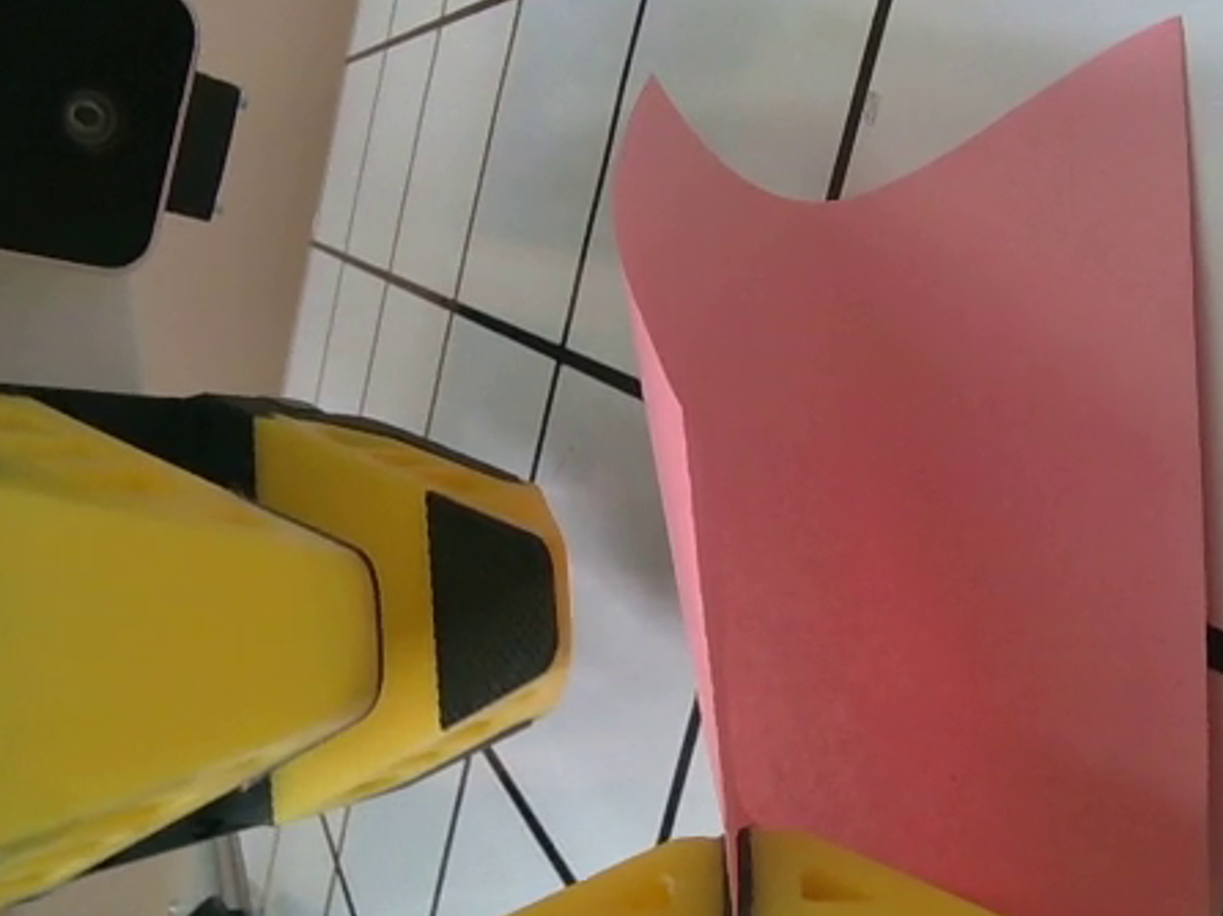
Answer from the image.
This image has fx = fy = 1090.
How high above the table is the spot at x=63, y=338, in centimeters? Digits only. 10.3
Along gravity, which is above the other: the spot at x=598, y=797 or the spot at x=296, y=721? spot at x=296, y=721
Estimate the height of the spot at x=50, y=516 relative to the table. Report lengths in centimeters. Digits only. 10.1
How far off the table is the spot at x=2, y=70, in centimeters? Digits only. 11.4
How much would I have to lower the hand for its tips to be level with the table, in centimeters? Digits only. 4.6
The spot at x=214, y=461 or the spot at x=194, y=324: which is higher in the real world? spot at x=214, y=461
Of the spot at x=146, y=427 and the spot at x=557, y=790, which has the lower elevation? spot at x=557, y=790
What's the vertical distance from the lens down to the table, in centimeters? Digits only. 10.0
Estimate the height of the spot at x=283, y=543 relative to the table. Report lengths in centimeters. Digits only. 8.2
